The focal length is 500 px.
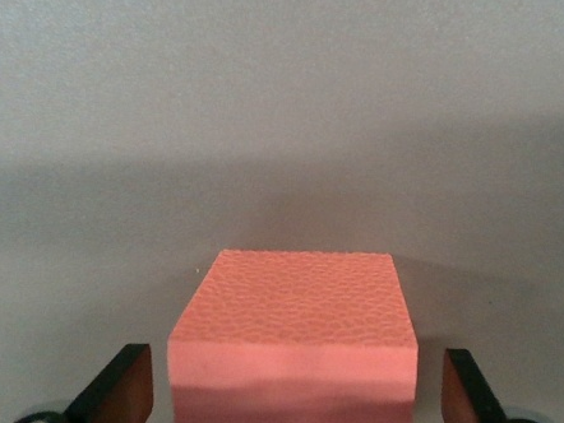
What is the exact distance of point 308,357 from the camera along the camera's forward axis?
117 millimetres

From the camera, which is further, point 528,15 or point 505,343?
point 505,343

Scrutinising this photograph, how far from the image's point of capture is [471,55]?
0.147 m

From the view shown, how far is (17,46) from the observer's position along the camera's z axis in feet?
0.528

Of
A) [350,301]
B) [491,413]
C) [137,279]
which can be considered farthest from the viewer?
[137,279]

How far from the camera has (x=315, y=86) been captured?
0.155 metres

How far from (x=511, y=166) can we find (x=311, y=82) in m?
0.071

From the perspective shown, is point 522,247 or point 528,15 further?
point 522,247

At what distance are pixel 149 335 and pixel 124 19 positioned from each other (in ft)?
0.357

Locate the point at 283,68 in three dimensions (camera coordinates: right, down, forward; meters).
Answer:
(0.001, -0.045, 0.154)

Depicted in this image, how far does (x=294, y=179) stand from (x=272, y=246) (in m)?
0.025

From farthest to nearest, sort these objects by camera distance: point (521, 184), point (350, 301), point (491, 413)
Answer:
point (521, 184) → point (350, 301) → point (491, 413)

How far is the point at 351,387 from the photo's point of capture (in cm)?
11.8

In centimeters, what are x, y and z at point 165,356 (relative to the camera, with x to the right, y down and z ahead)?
(-4.2, 5.3, 18.8)

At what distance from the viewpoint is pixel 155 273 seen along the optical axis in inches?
7.03

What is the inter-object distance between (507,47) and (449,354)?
9.5 cm

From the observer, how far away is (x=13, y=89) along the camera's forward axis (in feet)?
0.541

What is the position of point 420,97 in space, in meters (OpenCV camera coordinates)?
(0.044, -0.036, 0.152)

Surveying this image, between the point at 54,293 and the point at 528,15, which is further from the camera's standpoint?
the point at 54,293

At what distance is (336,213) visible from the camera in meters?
0.166

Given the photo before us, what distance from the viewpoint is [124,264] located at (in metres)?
0.179

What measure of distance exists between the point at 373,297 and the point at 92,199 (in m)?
0.100

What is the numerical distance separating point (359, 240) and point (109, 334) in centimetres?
9.7
